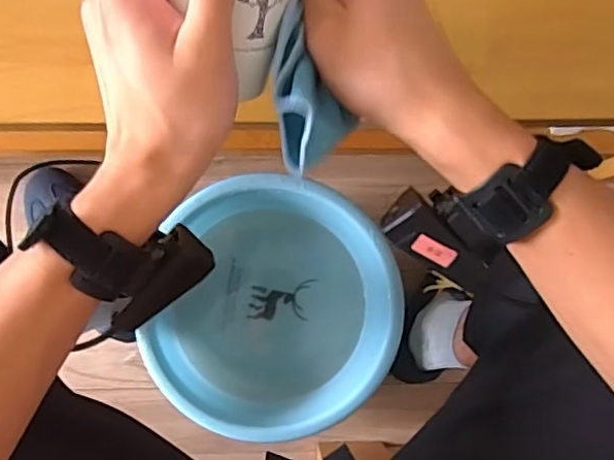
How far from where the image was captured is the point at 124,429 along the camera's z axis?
0.490 m

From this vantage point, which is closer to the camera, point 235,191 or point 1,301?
point 1,301

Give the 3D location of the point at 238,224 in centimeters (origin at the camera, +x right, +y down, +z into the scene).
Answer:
(-9.9, -0.3, 84.6)

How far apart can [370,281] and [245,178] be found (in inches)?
8.43

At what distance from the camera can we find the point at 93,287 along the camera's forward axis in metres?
0.306

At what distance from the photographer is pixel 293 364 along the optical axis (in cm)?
87.6

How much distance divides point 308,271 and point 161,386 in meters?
0.264

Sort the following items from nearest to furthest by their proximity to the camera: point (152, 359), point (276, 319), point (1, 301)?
point (1, 301) < point (152, 359) < point (276, 319)

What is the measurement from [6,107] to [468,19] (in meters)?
0.347

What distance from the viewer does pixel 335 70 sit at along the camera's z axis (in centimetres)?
32.3

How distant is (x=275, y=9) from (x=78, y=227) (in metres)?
0.145

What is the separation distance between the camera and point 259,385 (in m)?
0.875

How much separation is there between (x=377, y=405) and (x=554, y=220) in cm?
63.0

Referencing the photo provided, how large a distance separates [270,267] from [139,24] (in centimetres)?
59.7

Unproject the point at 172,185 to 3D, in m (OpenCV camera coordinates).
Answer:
(-0.071, -0.021, 0.313)

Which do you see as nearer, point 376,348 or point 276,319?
point 376,348

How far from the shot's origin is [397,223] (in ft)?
1.147

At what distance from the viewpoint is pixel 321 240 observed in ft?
2.815

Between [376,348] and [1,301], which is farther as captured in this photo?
[376,348]

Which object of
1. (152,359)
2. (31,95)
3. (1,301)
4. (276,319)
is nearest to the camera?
(1,301)

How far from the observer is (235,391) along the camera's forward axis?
2.847ft

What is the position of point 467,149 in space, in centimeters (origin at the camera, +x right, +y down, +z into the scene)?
(7.9, -3.8, 31.5)

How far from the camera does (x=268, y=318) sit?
87.1cm
